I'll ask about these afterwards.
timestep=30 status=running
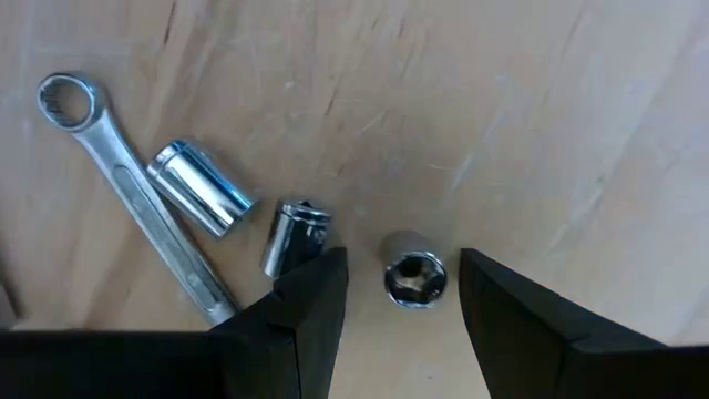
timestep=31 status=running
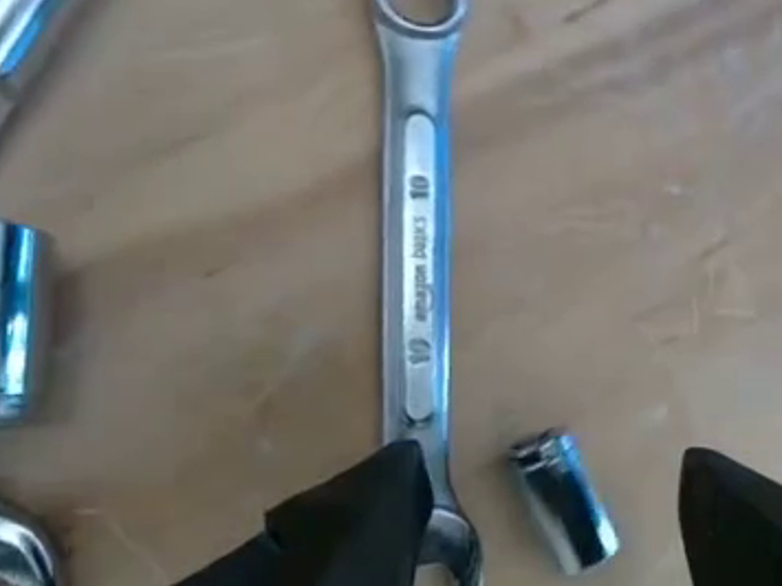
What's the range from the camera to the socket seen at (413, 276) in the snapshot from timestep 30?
10.0 cm
